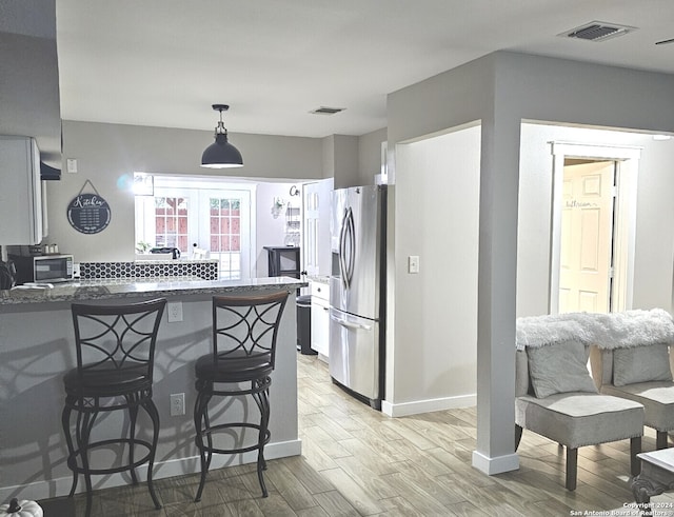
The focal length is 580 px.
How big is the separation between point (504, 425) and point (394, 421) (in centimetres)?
111

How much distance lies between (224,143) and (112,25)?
1809 mm

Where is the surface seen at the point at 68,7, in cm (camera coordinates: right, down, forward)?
(-120, -112, 260)

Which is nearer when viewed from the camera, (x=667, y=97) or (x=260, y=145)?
(x=667, y=97)

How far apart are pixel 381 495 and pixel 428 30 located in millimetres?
2446

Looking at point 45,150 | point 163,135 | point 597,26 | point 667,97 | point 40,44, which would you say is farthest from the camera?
point 163,135

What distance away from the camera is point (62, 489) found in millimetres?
3078

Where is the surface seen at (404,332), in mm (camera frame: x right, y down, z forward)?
(521, 565, 4461)

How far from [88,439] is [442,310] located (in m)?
2.68

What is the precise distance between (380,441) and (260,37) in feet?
8.71

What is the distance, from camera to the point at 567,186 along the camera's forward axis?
5258 millimetres

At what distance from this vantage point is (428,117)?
394 cm

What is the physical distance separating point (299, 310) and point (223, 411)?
323cm

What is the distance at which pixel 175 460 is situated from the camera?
336cm

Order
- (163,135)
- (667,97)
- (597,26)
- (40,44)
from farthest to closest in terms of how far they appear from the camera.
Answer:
(163,135) > (667,97) > (597,26) > (40,44)

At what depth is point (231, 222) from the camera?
30.6ft

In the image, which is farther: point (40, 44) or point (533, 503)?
point (533, 503)

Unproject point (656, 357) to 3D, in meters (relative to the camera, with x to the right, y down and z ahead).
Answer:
(2.11, 0.65, 3.85)

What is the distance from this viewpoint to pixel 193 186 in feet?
29.2

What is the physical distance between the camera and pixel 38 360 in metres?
3.02

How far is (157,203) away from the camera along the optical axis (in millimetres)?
8742

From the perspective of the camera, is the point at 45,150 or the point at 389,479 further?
the point at 389,479

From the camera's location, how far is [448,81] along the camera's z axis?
12.2 feet
